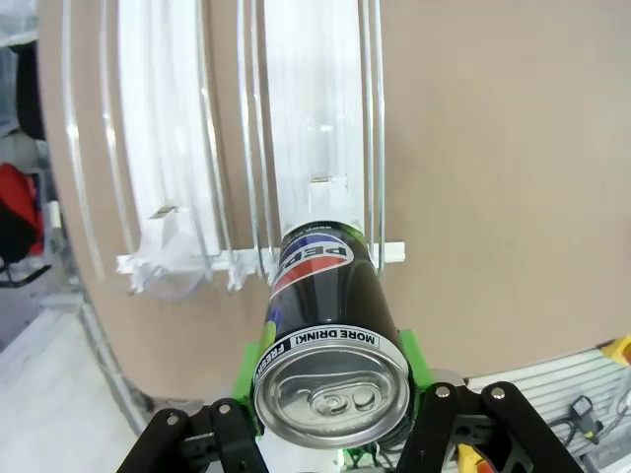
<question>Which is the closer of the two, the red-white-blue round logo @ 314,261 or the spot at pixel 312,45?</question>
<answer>the red-white-blue round logo @ 314,261</answer>
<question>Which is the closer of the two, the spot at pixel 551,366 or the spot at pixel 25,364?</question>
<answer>the spot at pixel 551,366</answer>
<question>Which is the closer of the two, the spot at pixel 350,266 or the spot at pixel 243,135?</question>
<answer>the spot at pixel 350,266</answer>
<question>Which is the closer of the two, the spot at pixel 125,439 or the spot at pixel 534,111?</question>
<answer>the spot at pixel 534,111</answer>
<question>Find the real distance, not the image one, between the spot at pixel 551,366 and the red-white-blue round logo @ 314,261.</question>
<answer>23.3 in</answer>
